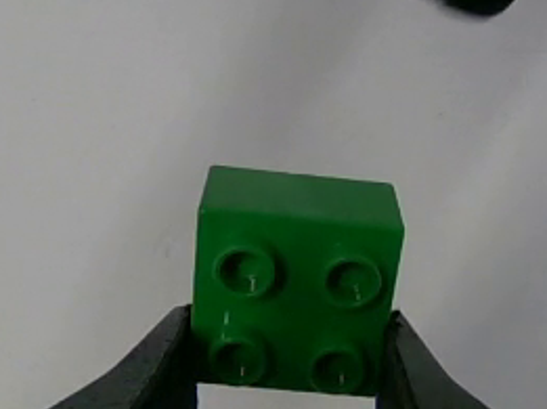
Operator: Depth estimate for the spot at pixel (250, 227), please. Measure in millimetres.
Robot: Approx. 124 mm
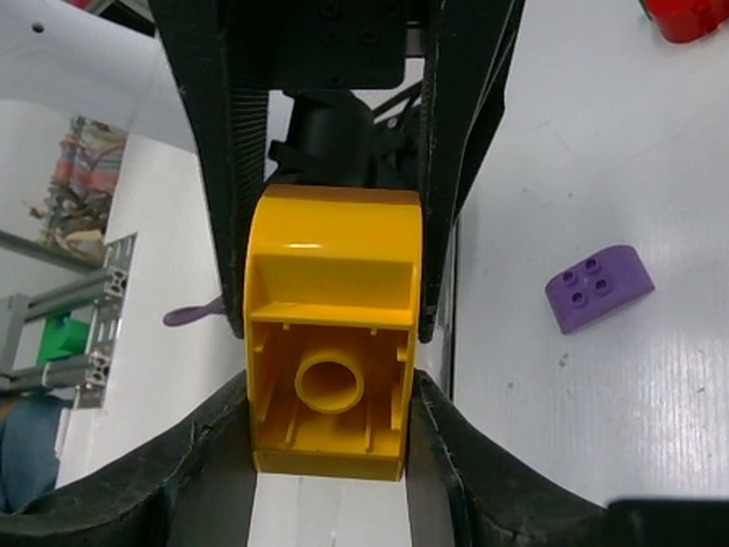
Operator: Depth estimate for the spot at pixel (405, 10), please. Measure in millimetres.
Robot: Approx. 160 mm
